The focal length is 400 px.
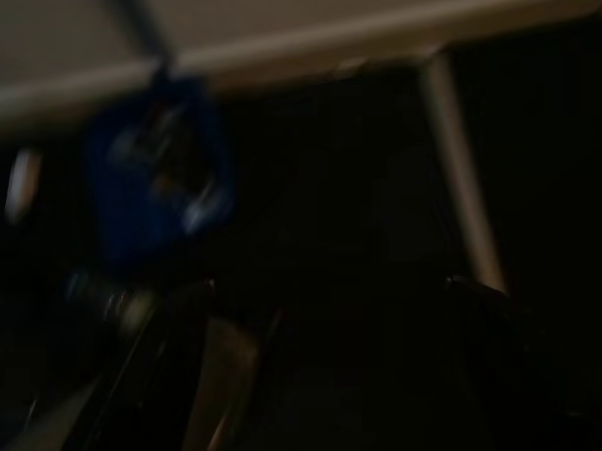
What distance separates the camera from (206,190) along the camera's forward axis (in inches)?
25.27

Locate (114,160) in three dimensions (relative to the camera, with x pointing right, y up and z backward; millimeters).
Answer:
(-313, 110, -664)

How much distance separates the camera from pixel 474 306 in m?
0.09

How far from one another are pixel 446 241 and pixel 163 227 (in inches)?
18.25

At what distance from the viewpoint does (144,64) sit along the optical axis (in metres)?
0.60

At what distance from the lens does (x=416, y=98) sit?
708 millimetres

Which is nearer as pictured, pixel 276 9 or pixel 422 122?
pixel 276 9

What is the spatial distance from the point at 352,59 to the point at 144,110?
365 millimetres

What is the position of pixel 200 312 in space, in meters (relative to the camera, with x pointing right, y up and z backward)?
(-0.024, -0.020, -0.094)

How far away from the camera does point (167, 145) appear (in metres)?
0.62

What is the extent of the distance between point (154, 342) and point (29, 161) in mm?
763

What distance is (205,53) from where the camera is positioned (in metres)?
0.60

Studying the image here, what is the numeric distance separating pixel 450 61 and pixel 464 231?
31.1 centimetres

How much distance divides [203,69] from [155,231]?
0.27 meters

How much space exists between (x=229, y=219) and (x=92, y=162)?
0.841 ft

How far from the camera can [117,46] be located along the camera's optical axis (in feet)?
1.82

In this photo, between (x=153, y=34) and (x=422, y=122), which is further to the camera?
(x=422, y=122)

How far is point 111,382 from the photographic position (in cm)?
6.6

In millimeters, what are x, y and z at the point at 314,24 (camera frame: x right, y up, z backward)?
(20, 309, -606)

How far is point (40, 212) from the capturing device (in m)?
0.67
